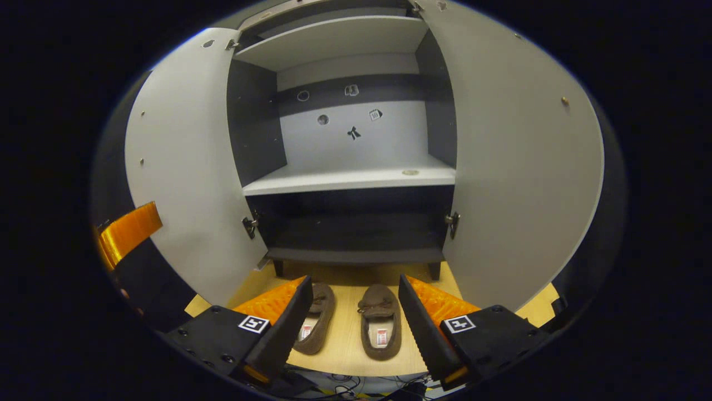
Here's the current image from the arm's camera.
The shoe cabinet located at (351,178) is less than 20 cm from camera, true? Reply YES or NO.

NO.

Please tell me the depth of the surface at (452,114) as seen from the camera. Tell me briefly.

It's 27 cm away.

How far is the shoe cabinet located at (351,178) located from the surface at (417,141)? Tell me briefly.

Straight line: 32 cm.

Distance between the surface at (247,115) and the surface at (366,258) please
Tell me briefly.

Roughly 52 cm.

